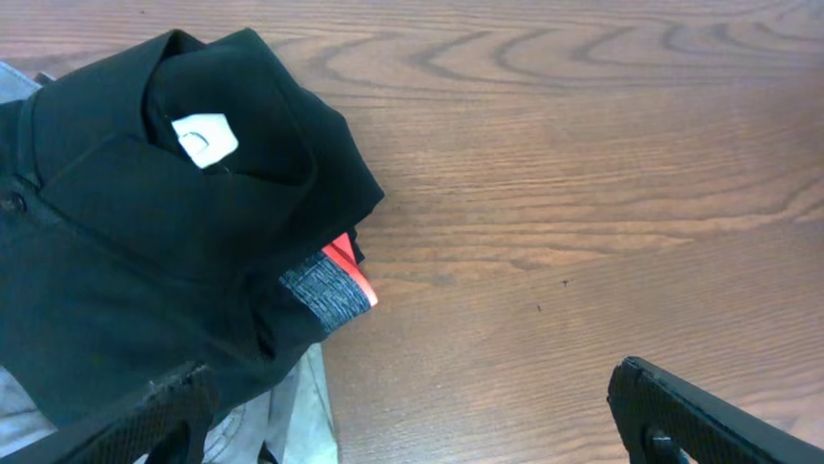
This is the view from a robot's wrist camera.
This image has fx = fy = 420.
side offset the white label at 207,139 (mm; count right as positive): -120
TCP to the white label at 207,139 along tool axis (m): 0.171
